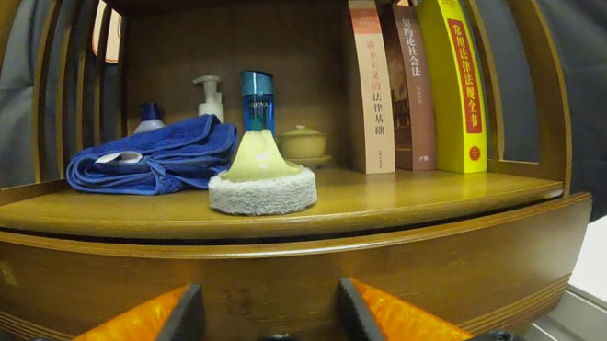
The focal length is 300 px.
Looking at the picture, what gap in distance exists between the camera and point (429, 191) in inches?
9.88

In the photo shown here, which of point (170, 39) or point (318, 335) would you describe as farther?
point (170, 39)

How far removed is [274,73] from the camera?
546mm

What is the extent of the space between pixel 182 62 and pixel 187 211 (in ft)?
1.445

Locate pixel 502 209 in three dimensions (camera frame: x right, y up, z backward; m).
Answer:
(0.167, -0.036, -0.209)

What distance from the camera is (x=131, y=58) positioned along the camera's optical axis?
0.503 m

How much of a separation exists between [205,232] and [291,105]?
42.2 centimetres

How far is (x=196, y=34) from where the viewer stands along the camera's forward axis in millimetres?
516

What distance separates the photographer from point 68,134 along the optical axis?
0.327m

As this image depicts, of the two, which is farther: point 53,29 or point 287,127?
point 287,127

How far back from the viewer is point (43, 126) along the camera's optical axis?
267 millimetres

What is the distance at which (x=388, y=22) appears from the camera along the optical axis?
1.319ft

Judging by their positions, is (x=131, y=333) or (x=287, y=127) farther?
(x=287, y=127)

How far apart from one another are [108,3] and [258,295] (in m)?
0.599

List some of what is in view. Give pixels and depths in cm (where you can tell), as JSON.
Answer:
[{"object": "folded blue towel", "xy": [155, 158], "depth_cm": 28.8}, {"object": "small bottle", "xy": [148, 117], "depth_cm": 49.0}, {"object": "round white sponge brush", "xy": [262, 187], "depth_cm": 20.3}, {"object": "little lidded pot", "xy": [303, 142], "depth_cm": 47.8}, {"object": "wooden countertop", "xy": [404, 195]}, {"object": "pump bottle", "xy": [211, 96], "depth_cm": 50.4}]

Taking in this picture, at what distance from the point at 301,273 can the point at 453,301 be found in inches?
4.83

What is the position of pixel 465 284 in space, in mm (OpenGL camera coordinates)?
(121, -93, -181)

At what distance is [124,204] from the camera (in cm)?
23.1
